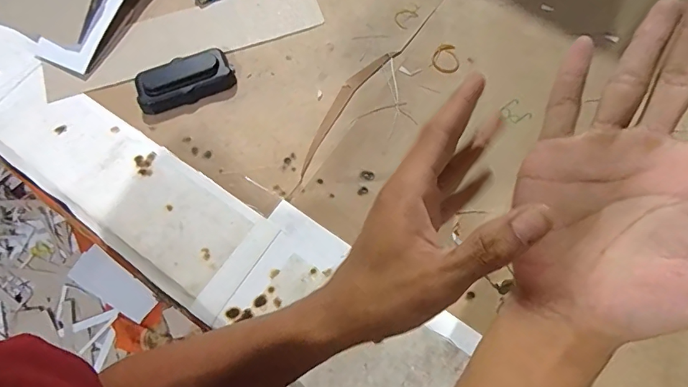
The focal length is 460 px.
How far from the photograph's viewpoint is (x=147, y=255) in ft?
1.463

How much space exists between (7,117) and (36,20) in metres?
0.171

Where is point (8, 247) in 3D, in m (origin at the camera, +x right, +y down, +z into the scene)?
(-0.869, 0.140, 1.133)

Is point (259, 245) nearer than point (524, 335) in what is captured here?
No

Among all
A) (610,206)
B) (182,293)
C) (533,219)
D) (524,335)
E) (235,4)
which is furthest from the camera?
(235,4)

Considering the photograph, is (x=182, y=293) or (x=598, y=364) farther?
(x=182, y=293)

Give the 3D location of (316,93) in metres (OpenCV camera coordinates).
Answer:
(-0.032, -0.114, 0.514)

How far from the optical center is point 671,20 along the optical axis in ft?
0.799

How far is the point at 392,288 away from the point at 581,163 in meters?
0.122

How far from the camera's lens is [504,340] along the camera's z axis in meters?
0.284

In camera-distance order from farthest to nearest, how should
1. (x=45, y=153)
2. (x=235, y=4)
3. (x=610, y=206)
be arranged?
(x=235, y=4), (x=45, y=153), (x=610, y=206)

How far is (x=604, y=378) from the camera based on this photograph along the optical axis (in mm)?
425

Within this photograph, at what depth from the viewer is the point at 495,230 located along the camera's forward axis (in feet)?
0.733

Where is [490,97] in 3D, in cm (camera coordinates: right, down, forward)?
(16.3, -10.8, 52.0)

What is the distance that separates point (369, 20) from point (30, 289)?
1095mm

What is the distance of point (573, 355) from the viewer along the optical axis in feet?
0.866

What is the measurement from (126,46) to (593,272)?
0.521m

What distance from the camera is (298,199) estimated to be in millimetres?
471

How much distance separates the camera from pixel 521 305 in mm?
277

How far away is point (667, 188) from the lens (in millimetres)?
233

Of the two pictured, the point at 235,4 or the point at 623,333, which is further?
the point at 235,4

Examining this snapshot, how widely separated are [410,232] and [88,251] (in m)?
1.131

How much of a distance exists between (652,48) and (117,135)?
0.474 metres
